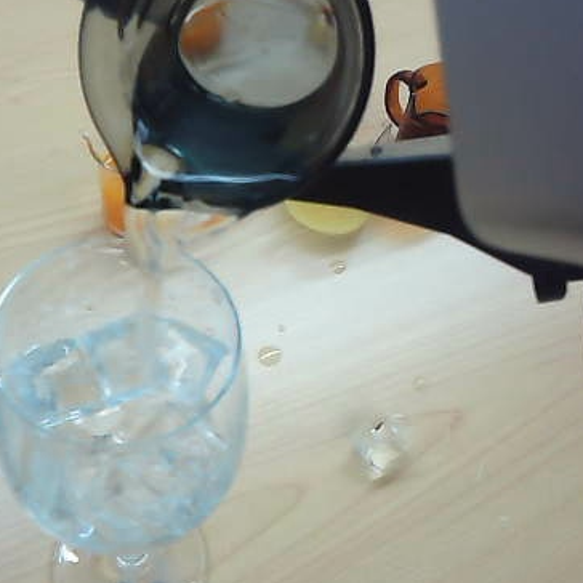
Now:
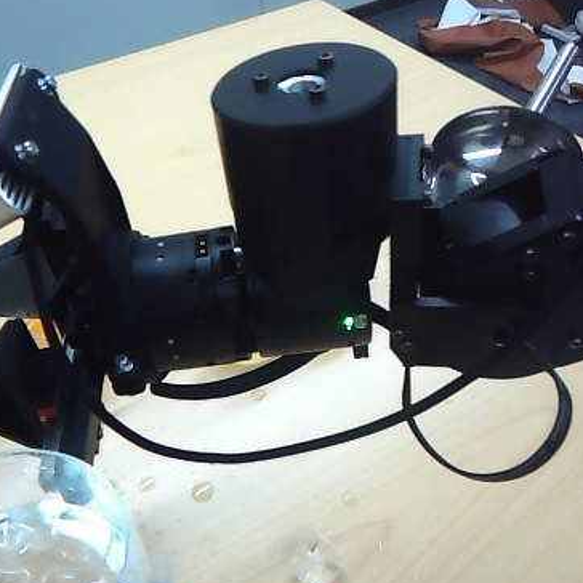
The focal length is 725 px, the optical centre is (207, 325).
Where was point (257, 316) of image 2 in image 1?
moved
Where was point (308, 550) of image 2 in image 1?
[372, 427]
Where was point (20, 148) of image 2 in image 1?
moved
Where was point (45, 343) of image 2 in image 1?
hidden
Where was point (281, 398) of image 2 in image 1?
[361, 273]
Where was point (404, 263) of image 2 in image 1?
moved
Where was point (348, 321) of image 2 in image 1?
moved
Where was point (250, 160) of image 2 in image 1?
moved
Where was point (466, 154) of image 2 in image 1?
out of view
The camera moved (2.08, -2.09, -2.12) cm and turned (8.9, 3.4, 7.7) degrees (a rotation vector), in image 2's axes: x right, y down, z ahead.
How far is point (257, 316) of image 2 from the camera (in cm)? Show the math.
Match in image 1: it moved, so can't triangulate
Depth ≈ 28.3 cm
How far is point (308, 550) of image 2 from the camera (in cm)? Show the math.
Match in image 1: (372, 427)
Lens distortion: small
Without the rotation = (372, 427) rotated by (-8.9, -3.4, -7.7) degrees = (352, 522)
Disparity in x = 352 - 308 = 44 px
Pixels from centre = 352 - 207 = 145 px
Depth = (focal length · move right - pixels from centre · move ahead) / disparity = (725 · 2.08 - 145 · (-2.12)) / 44 = (1508 - (-307.4)) / 44 = 1815.4 / 44 = 41.3 cm
